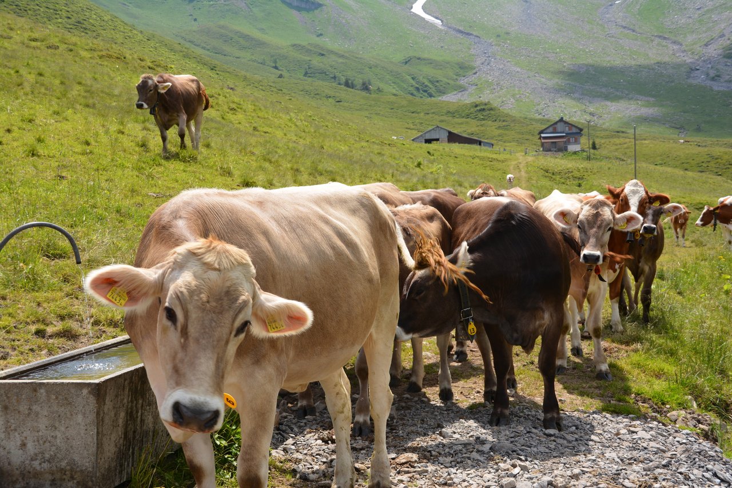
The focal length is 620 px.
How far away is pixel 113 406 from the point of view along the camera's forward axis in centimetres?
456

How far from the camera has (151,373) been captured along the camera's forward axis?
3590mm

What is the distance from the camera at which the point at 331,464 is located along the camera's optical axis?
5797mm

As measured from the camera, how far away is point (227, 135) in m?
22.4

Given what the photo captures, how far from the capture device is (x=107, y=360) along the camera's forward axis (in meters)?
6.02

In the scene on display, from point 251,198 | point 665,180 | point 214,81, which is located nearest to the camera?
point 251,198

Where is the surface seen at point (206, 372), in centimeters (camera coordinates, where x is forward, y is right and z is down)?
(311, -80, 65)

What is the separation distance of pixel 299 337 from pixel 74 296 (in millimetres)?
5282

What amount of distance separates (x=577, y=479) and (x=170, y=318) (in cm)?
416

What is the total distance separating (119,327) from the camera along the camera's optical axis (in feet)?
26.0

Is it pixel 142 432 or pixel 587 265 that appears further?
pixel 587 265

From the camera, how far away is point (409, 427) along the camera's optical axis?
6863mm

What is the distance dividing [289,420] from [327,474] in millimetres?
1302

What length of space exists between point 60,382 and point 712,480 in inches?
224

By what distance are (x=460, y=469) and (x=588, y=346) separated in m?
5.66

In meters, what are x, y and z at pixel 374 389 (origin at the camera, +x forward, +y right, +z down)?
(5.61, 0.08, 1.32)

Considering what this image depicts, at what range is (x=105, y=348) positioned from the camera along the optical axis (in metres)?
6.28

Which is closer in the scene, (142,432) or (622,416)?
(142,432)

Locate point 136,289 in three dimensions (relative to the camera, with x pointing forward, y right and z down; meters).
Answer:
(3.35, -1.24, 0.25)

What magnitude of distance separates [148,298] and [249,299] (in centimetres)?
56

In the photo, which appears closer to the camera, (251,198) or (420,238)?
(251,198)

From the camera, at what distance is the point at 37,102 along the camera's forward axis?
1841cm

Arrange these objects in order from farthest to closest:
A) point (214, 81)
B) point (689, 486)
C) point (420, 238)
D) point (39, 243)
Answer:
point (214, 81)
point (39, 243)
point (420, 238)
point (689, 486)
